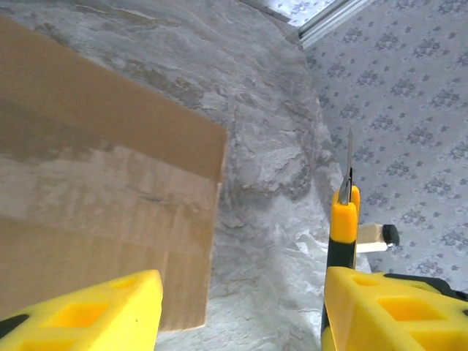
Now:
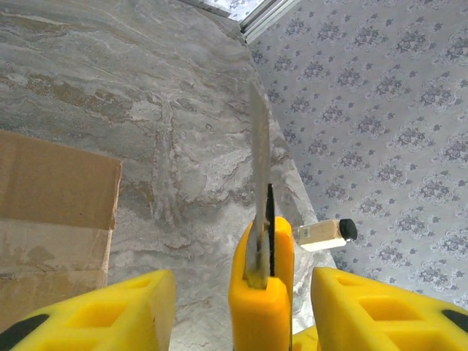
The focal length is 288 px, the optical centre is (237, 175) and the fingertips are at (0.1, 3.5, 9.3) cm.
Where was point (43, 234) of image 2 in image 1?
[177, 176]
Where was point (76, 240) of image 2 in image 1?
[197, 186]
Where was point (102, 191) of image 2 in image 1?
[214, 152]
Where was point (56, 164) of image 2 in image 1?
[185, 124]
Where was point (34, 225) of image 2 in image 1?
[172, 168]
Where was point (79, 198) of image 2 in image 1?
[199, 154]
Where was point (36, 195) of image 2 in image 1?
[173, 145]
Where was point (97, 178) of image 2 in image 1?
[210, 141]
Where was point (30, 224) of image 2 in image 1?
[169, 166]
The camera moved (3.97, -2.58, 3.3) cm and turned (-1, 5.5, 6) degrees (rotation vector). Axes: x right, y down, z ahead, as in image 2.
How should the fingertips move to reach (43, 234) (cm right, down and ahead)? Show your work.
Same point in image 1: (177, 176)
Lens distortion: small
Corrected for the turn = (177, 176) rotated by (1, -5.5, -6) degrees = (148, 179)
Shift in x = 148 - 43 = 105 px
Pixels from centre = 148 - 237 = -89 px
Depth = (focal length * move right - pixels from centre * move ahead) / shift = (288 * 3.97 - (-89) * 3.3) / 105 = (1143.36 - (-293.7)) / 105 = 1437.06 / 105 = 13.7 cm
Right of the camera = (x - centre x) * depth / focal length = (43 - 237) * 13.7 / 288 = -9.2 cm
Down from the camera = (y - centre y) * depth / focal length = (234 - 175) * 13.7 / 288 = 2.8 cm
From the fingertips = (right, down, depth) - fingertips = (-9.2, 2.8, 13.7) - (0.1, 3.5, 9.3) = (-9.3, -0.7, 4.4) cm
Between the fingers? no
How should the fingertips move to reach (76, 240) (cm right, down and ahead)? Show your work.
Same point in image 1: (197, 186)
Lens distortion: small
Corrected for the turn = (197, 186) rotated by (1, -5.5, -6) degrees = (170, 187)
Shift in x = 170 - 76 = 94 px
Pixels from centre = 170 - 237 = -67 px
Depth = (focal length * move right - pixels from centre * move ahead) / shift = (288 * 3.97 - (-67) * 3.3) / 94 = (1143.36 - (-221.1)) / 94 = 1364.46 / 94 = 14.5 cm
Right of the camera = (x - centre x) * depth / focal length = (76 - 237) * 14.5 / 288 = -8.1 cm
Down from the camera = (y - centre y) * depth / focal length = (240 - 175) * 14.5 / 288 = 3.3 cm
From the fingertips = (right, down, depth) - fingertips = (-8.1, 3.3, 14.5) - (0.1, 3.5, 9.3) = (-8.2, -0.2, 5.2) cm
Between the fingers? no
